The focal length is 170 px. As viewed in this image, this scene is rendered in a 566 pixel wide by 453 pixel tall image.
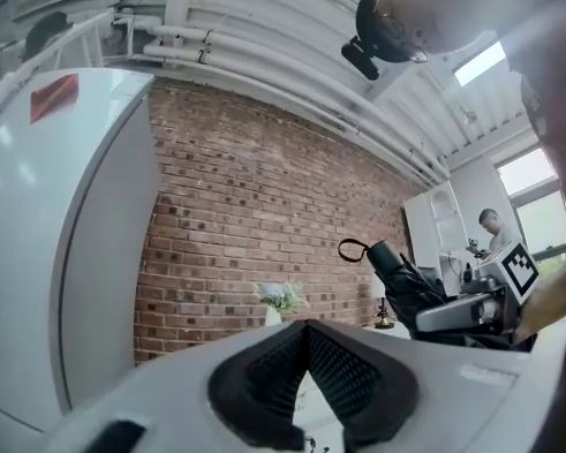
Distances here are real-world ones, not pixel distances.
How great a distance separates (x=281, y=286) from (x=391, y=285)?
55.2 centimetres

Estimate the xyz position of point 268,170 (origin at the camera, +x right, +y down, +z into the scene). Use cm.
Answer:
(-10.0, -37.0, 111.9)

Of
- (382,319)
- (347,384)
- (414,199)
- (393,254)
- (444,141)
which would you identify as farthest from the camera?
(444,141)

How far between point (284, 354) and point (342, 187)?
1.43 m

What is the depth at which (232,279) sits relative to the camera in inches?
32.49

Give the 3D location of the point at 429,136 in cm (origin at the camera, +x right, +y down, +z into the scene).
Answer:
(191.3, -124.3, 174.3)

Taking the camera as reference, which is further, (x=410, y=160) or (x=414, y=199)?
(x=410, y=160)

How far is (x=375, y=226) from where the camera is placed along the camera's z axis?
1387 millimetres

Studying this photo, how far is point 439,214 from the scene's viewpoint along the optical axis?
1.26m

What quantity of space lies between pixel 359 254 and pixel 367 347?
4.158 feet

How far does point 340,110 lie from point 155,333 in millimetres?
1965

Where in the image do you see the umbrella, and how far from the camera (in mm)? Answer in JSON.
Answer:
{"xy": [404, 285], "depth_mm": 184}

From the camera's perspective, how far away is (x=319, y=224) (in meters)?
1.15

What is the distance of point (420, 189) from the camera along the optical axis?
214.2 centimetres

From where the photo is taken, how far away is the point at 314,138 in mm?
1422

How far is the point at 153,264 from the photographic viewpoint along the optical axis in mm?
702

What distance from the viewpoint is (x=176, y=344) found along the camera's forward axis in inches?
24.59

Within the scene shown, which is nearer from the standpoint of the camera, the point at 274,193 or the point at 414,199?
the point at 274,193
